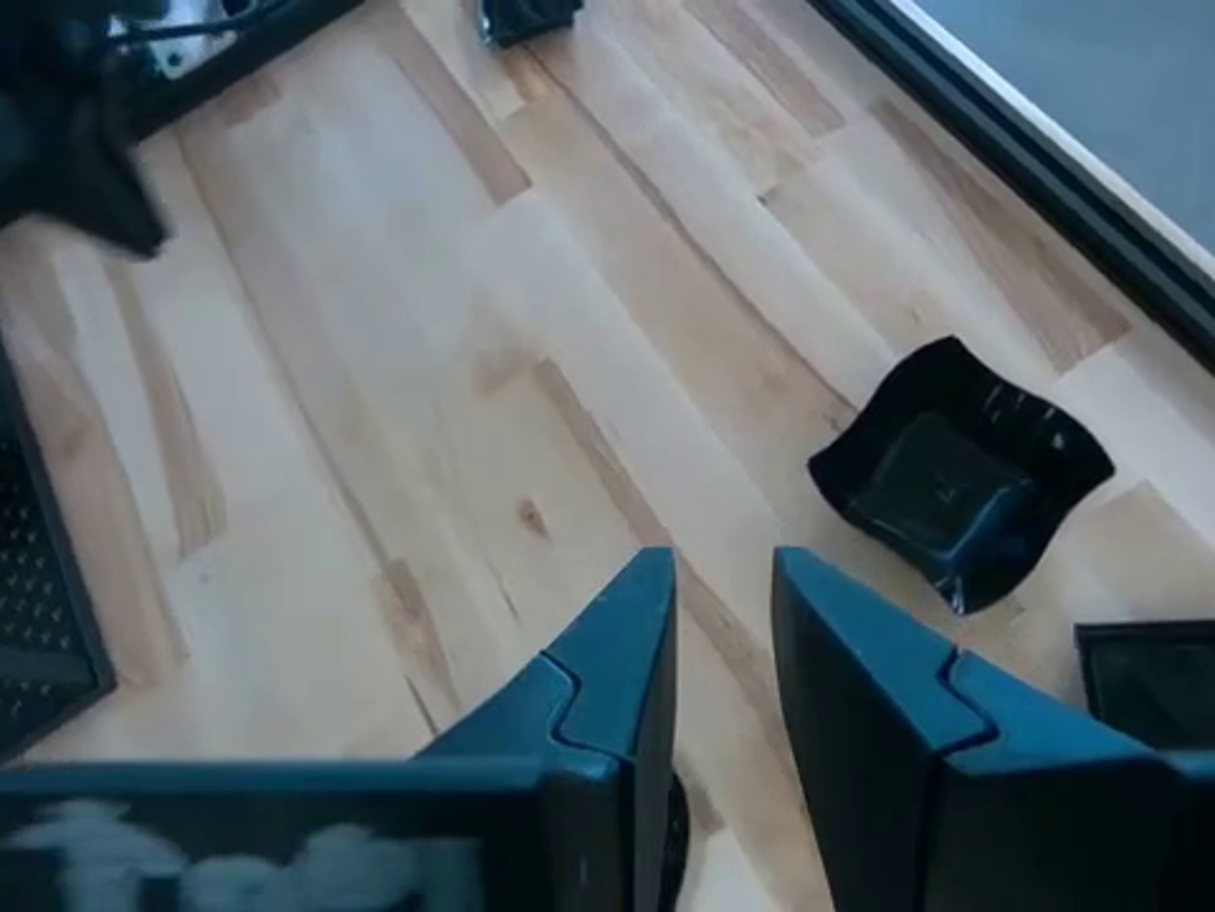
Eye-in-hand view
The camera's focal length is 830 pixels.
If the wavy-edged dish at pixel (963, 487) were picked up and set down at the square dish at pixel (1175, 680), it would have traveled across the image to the right.
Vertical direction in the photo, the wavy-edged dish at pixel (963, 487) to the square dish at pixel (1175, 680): down.
